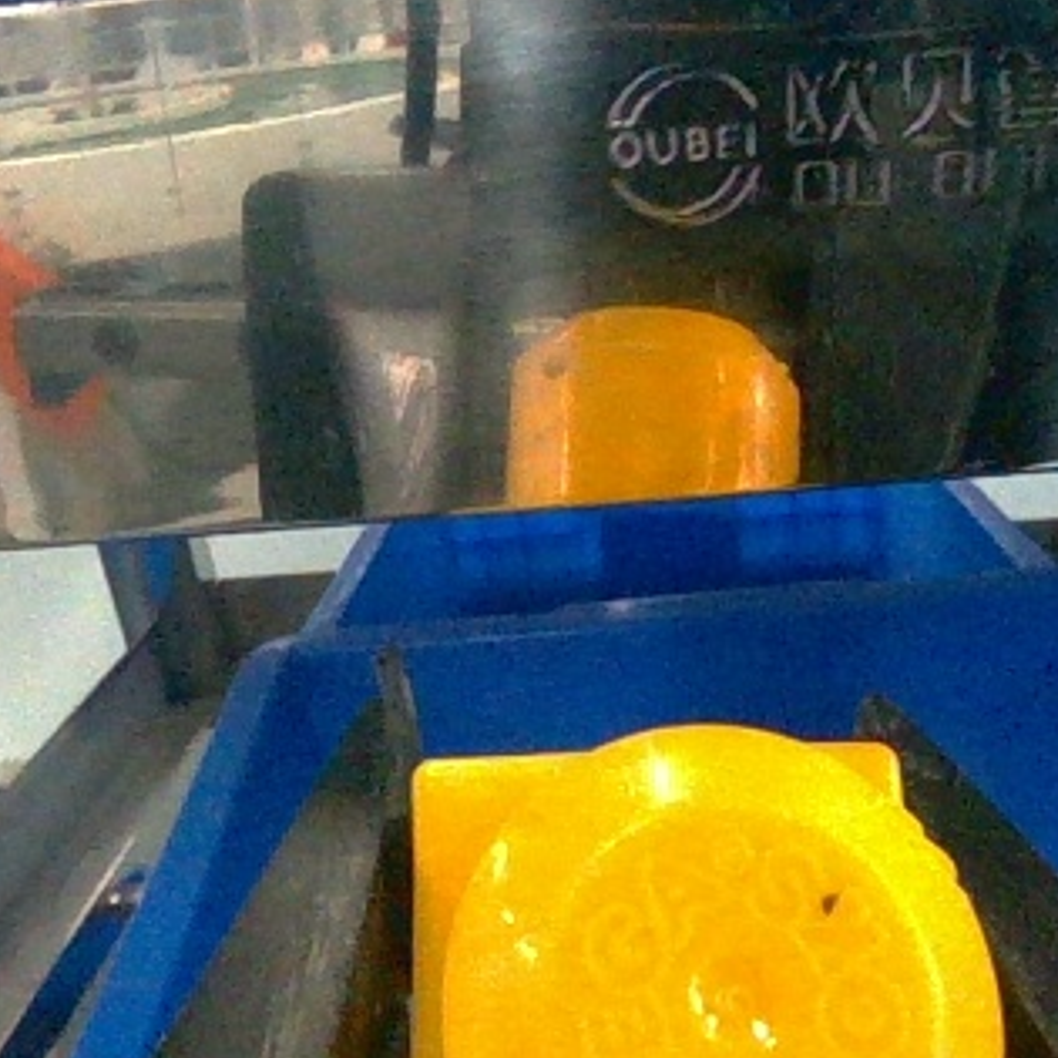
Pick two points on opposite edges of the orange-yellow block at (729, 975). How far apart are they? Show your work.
Physical span ≈ 3.1 cm
Edge pixels: (414, 975), (995, 975)
Apparent span = 995 - 414 = 581 px
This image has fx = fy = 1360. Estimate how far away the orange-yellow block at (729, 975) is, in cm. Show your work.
Distance = focal length * physical span / apparent span = 1360 * 3.1 / 581 = 7.3 cm
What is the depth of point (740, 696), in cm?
53.0
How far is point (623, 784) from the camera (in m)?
0.07
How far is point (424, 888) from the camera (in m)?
0.08
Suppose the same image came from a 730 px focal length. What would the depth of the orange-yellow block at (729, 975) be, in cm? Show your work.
Distance = focal length * physical span / apparent span = 730 * 3.1 / 581 = 3.9 cm
